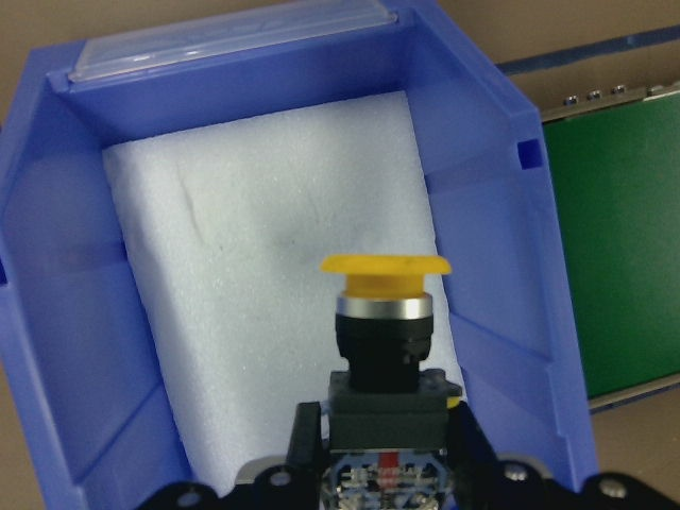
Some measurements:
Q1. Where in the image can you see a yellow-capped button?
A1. (386, 278)

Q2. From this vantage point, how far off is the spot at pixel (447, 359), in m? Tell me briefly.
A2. It's about 0.293 metres away.

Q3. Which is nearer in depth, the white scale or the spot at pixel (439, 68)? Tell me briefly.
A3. I can't spot any white scale.

